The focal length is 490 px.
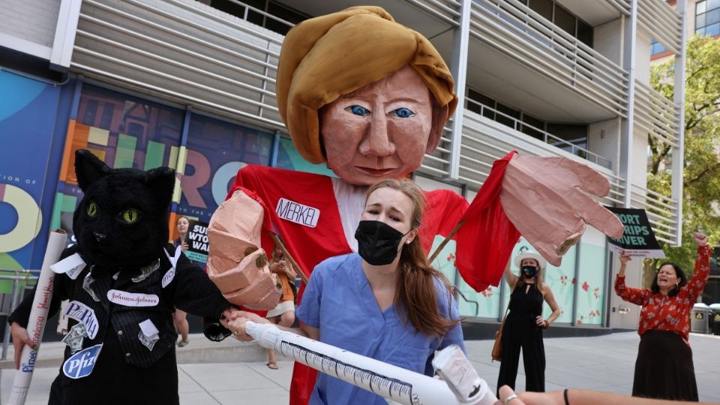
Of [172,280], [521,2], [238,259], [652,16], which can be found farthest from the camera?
[652,16]

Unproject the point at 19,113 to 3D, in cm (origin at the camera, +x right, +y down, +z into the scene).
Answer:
(-393, -103, 564)

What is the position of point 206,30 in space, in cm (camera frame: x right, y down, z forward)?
(-210, -236, 670)

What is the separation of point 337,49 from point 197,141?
17.2 ft

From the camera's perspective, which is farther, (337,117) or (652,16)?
(652,16)

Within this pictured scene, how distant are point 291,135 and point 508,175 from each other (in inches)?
42.3

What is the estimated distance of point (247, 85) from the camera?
6977mm

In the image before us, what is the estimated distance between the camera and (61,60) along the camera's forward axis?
18.5ft

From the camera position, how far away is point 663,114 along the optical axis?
14.8 m

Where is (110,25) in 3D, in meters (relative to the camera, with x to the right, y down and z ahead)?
(-3.07, -2.17, 6.00)

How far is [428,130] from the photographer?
2.37m

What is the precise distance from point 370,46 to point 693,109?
59.2ft

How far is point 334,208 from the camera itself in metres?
2.39

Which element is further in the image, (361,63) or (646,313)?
(646,313)

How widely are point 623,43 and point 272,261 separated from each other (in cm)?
1383

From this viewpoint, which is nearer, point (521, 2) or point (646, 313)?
point (646, 313)

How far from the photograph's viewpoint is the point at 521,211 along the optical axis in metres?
2.29

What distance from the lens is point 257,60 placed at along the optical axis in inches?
280

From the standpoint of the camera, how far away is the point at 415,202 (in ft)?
5.82

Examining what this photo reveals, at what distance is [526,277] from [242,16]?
614 centimetres

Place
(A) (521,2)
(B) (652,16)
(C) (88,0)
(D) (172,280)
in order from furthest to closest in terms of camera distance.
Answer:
(B) (652,16) → (A) (521,2) → (C) (88,0) → (D) (172,280)

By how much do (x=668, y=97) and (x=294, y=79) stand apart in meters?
17.8

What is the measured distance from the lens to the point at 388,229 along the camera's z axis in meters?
1.69
